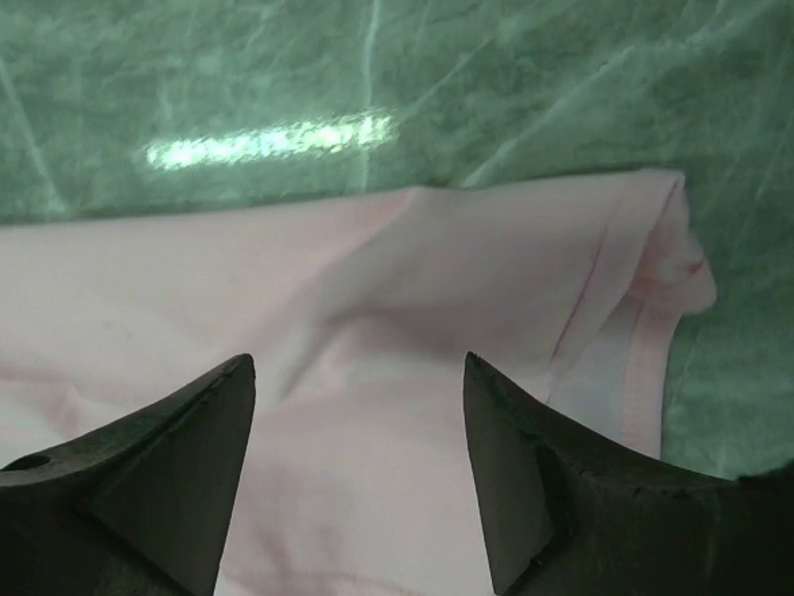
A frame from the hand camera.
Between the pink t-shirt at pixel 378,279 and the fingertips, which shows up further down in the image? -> In the image, the fingertips appear further down.
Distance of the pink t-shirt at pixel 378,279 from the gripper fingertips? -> Distance is 5.1 cm.
